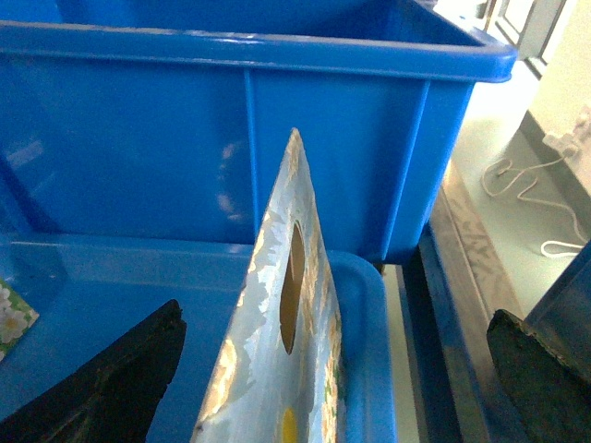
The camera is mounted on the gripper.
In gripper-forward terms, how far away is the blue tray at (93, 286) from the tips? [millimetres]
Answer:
approximately 147 mm
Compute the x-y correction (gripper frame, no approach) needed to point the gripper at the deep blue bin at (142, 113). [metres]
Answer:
0.106 m left / 0.022 m up
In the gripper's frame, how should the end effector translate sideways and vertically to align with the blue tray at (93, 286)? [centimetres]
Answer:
17.5 cm left / 11.1 cm down
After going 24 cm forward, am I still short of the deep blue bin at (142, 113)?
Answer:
nope
